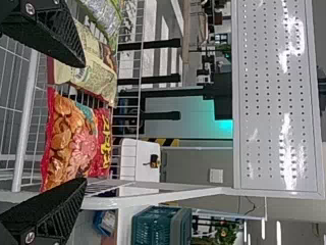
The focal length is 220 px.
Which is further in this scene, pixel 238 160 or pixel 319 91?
pixel 319 91

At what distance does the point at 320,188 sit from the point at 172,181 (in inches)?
69.92

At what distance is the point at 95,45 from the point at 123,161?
28.03 inches

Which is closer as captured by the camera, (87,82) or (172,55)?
(87,82)

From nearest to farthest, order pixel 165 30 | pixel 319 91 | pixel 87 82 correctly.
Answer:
pixel 87 82 → pixel 319 91 → pixel 165 30

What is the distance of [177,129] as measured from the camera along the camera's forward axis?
7.322ft

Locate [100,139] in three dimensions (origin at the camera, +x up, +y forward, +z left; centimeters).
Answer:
(-3.6, 48.0, 13.3)

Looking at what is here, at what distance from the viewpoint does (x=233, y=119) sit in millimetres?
526

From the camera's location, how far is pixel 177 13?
5.73 meters

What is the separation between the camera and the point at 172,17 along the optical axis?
527.7 cm

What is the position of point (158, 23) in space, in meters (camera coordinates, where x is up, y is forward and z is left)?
(1.896, 4.205, 0.084)

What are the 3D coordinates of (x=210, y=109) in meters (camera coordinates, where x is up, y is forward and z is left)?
(0.126, 2.168, -0.469)

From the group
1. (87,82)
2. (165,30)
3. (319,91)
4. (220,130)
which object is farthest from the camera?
(165,30)

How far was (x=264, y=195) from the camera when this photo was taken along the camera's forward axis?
483mm

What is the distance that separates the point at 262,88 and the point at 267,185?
225 millimetres

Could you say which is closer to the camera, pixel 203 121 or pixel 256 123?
pixel 256 123

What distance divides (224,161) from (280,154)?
1.63 metres

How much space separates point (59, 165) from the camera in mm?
384

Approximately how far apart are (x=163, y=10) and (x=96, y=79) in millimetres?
4670

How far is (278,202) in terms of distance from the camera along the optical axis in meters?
1.87

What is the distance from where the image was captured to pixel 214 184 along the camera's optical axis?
80.87 inches

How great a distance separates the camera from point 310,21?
513 millimetres

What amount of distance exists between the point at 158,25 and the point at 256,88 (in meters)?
4.09
